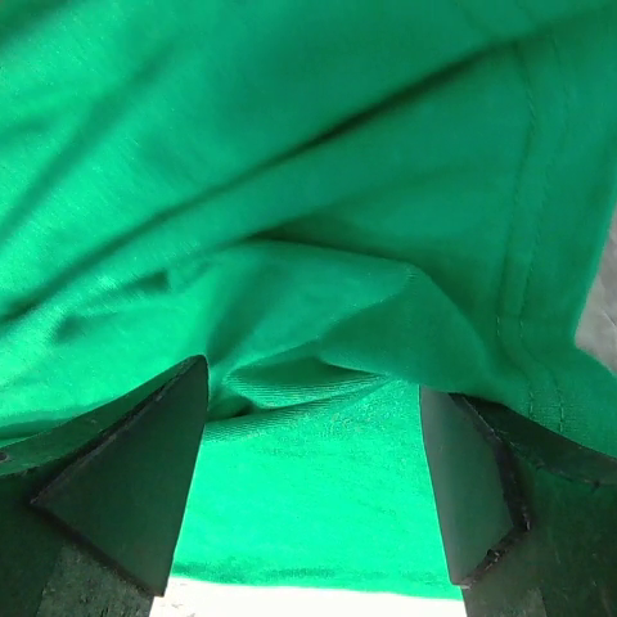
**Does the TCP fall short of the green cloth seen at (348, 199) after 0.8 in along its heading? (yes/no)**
No.

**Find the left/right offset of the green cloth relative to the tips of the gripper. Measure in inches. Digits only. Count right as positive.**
0.4

